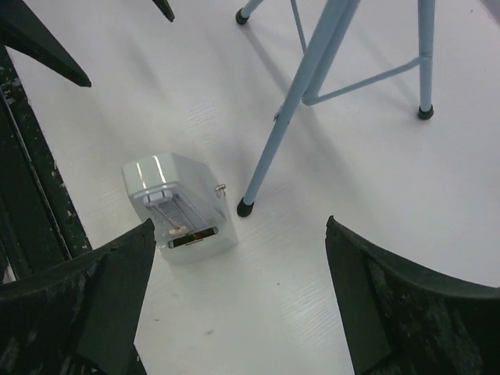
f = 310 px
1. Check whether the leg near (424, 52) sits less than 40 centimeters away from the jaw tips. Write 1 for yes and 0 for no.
1
